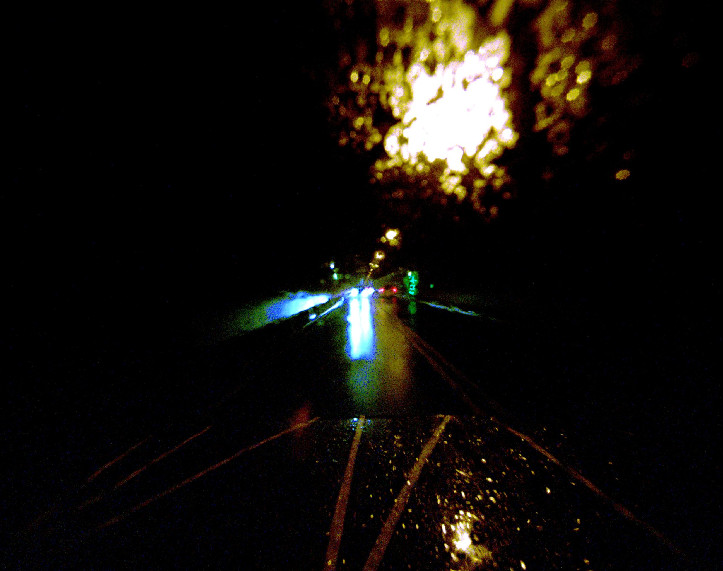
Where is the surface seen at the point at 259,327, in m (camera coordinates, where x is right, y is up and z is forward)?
(-3.54, -1.35, 8.70)

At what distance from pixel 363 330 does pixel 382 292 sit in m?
23.1

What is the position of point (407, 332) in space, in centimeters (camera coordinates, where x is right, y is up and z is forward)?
(159, -158, 907)

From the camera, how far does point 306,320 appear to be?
38.6 feet

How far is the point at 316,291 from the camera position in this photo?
67.5ft

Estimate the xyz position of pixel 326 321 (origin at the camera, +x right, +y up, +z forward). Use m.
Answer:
(-1.82, -1.65, 12.57)

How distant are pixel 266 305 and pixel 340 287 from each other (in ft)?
108

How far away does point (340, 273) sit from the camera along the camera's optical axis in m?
39.7

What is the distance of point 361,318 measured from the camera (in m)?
13.2

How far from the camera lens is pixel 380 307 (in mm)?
20686

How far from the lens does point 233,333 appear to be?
22.9ft

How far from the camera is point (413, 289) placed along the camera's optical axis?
113 ft

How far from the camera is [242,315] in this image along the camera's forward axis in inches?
307

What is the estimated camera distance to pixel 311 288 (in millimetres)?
18191
